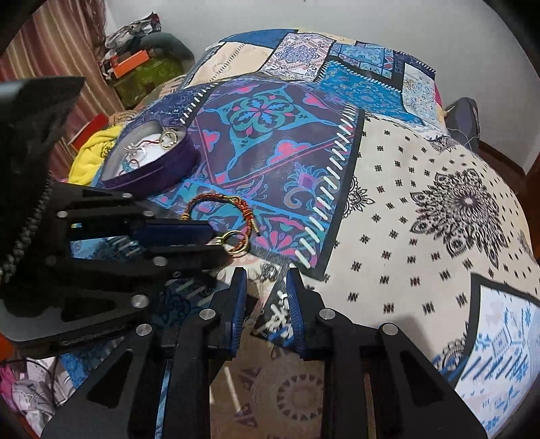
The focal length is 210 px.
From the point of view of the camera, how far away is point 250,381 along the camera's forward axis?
0.095m

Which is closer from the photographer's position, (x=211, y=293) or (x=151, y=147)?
(x=211, y=293)

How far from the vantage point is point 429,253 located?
3.86 inches

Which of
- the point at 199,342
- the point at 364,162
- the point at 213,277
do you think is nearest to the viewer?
the point at 199,342

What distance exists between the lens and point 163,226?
0.123 meters

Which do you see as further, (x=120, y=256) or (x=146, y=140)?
(x=146, y=140)

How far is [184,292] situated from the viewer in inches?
5.16

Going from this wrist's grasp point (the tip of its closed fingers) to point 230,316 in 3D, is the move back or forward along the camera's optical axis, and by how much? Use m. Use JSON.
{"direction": "back", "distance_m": 0.053}

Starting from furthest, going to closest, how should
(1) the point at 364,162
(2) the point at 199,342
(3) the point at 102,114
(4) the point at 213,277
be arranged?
(3) the point at 102,114
(1) the point at 364,162
(4) the point at 213,277
(2) the point at 199,342

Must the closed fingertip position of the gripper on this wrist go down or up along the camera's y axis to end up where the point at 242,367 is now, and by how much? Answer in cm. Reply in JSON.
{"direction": "down", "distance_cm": 4.9}

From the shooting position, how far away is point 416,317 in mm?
74

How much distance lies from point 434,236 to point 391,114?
1.136ft

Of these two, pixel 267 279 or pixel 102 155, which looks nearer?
pixel 267 279

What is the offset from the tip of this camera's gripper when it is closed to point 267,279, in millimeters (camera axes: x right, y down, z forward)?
(2, 1, 5)

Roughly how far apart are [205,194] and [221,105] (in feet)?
0.434

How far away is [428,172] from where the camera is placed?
0.476 ft

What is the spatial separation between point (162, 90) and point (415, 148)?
4.009 ft

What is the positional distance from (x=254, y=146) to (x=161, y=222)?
0.113m

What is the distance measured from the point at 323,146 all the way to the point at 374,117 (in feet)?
0.263

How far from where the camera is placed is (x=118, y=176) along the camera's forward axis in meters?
0.152

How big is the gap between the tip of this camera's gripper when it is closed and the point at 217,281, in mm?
33

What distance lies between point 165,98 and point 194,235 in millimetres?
292

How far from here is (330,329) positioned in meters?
0.066

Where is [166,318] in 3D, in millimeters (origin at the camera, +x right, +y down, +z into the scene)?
(-66, 65, 121)

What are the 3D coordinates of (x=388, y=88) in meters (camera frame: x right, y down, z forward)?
(0.333, -0.358, 0.394)

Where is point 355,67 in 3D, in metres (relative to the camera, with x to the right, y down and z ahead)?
(0.257, -0.436, 0.416)

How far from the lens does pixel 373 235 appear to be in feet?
0.436
